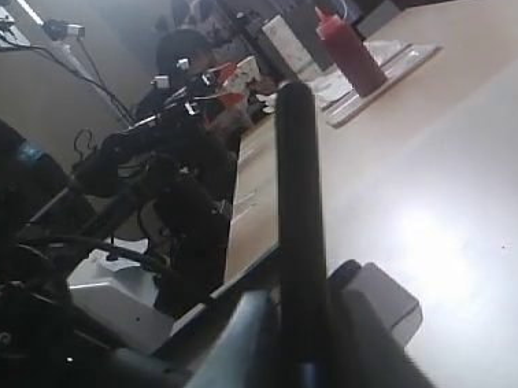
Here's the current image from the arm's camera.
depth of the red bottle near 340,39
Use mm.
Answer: 1402 mm.
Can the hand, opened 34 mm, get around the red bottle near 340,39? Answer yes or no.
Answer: No.
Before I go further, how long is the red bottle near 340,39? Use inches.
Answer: 8 in.
